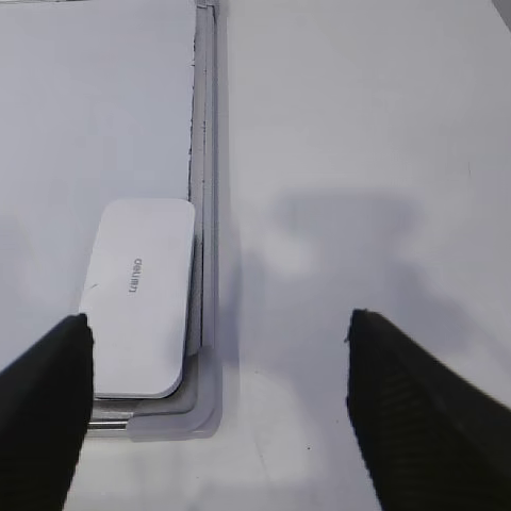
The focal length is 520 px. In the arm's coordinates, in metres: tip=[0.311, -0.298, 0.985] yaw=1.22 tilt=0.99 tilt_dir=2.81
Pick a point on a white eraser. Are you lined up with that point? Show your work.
White eraser: at (141, 299)
Spot straight below the gripper: (221, 475)
Gap right in the picture ≈ -0.045 m
Gap up in the picture ≈ 0.088 m
Picture right, in the arm's axes = (cos(yaw), sin(yaw)) = (cos(1.22), sin(1.22)) = (0.344, 0.939)
Picture up, in the arm's axes = (-sin(yaw), cos(yaw)) = (-0.939, 0.344)
Move = gap right · picture right + gap up · picture up = -0.045 · (0.344, 0.939) + 0.088 · (-0.939, 0.344) = (-0.098, -0.012) m
New position = tip + move = (0.311, -0.298) + (-0.098, -0.012) = (0.213, -0.310) m
Length of the move = √((-0.098)² + (-0.012)²) = 0.099 m
Lined up (within 0.02 m)? 0.099 ≥ 0.02, so no
